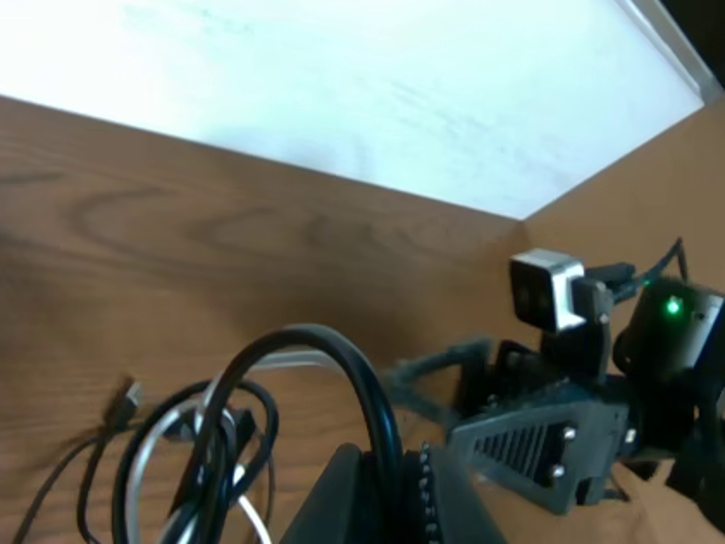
> From where this photo was taken, how far away is the surface at 708,236? Use millimetres. Roughly is fine. Answer in a sentence.
The camera is separated from the surface at 708,236 by 825 millimetres.
> What is the depth value of the surface at 347,54? Use millimetres. Roughly is fine. Tell me briefly.
The depth at the surface at 347,54 is 521 millimetres.
> Where along the depth axis is the surface at 310,236, counting from the camera? Use millimetres. Roughly is fine. Answer in a sentence.
The distance between the camera and the surface at 310,236 comes out to 628 millimetres.
